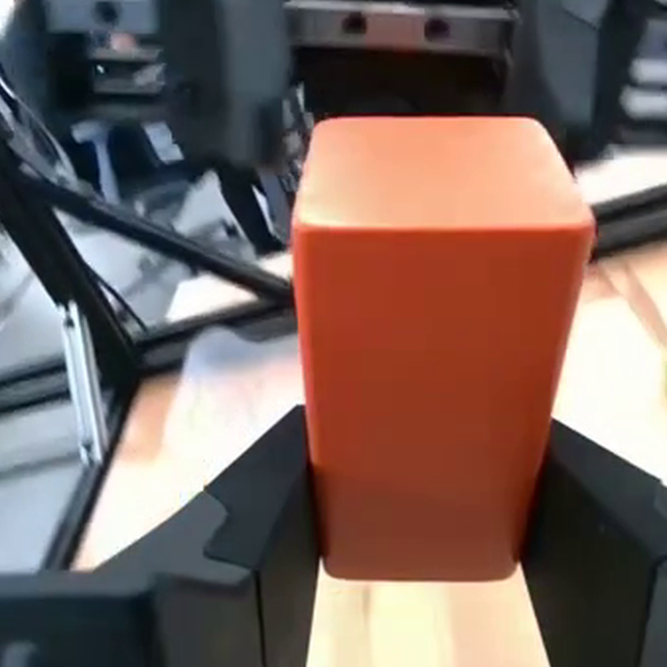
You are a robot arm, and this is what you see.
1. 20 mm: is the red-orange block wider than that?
Yes
